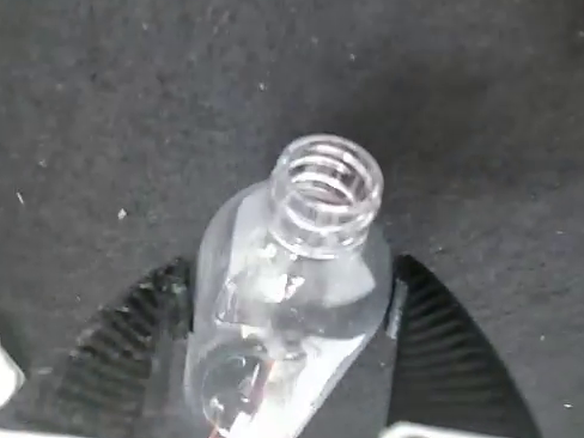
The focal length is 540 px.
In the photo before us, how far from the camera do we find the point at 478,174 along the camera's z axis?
0.464ft

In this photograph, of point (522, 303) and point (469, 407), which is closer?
point (469, 407)

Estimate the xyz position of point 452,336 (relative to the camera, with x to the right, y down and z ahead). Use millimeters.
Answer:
(30, 22, 106)

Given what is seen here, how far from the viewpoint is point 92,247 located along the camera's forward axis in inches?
6.21

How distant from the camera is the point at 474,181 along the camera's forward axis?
0.143m

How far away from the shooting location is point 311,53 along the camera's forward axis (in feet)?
0.393

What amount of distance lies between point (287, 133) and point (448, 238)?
56 millimetres

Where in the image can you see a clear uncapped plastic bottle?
[324,201]

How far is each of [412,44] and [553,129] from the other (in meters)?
0.042

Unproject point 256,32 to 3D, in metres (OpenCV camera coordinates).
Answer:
(-0.008, -0.040, 0.116)

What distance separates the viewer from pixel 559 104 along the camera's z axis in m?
0.129

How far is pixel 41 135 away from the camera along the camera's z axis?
13.3 cm

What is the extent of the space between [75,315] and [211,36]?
109 millimetres

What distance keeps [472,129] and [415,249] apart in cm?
4.0

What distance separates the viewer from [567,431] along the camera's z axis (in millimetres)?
219

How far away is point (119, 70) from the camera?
0.121 meters

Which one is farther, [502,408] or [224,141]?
[224,141]

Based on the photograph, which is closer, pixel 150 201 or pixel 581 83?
pixel 581 83
